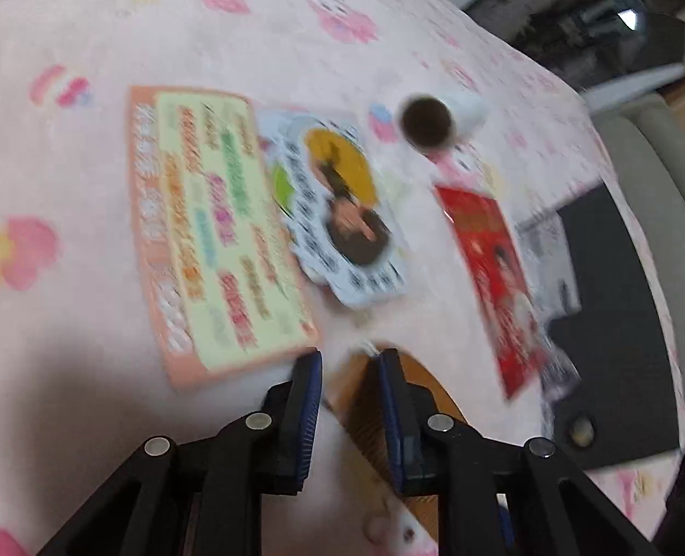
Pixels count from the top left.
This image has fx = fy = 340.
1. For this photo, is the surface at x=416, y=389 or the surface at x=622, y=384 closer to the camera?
Measured from the camera, the closer of the surface at x=416, y=389 and the surface at x=622, y=384 is the surface at x=416, y=389.
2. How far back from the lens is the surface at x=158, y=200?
The camera is separated from the surface at x=158, y=200 by 3.8 in.
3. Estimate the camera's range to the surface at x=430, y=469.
From the lens, the surface at x=430, y=469 is about 2.6 in away.
